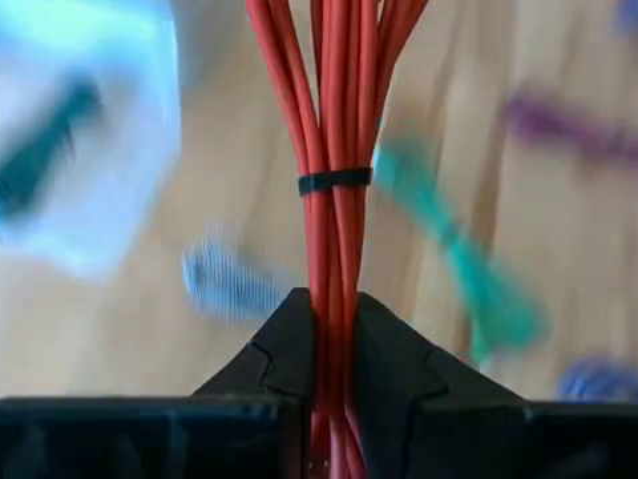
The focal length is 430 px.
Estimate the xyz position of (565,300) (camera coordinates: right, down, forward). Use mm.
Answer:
(158, 39, 285)

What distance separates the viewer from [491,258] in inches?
11.45

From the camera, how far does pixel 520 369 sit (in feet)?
0.864

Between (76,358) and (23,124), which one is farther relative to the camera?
(23,124)

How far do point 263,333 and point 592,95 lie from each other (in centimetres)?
39.0

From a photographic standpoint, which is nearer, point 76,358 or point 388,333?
point 388,333

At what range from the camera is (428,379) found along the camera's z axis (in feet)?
0.210

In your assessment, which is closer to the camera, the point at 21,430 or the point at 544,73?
the point at 21,430

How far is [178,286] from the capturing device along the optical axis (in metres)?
0.256

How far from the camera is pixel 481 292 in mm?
273

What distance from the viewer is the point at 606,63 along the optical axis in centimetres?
38.1

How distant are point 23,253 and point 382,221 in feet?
0.747

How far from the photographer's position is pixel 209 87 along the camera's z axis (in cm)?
31.9

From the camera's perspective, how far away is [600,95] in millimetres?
364

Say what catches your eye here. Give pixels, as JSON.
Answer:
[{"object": "strands", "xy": [331, 319]}, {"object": "black tie", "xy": [335, 180]}]

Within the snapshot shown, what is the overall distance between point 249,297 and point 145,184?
102 millimetres

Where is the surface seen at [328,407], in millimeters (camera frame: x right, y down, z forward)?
(2, 35, 90)

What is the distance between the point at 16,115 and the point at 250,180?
17.1cm
